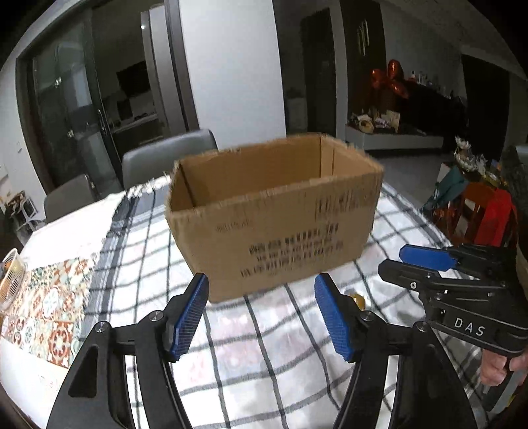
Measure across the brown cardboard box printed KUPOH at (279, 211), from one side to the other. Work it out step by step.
Physical size ≈ 20.1 cm
Edges: (262, 143), (296, 280)
Size in pixels = √((296 - 262)² + (280 - 143)²) = 141 px
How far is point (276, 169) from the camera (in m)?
0.32
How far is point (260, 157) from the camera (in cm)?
29.6
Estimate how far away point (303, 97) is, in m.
3.00
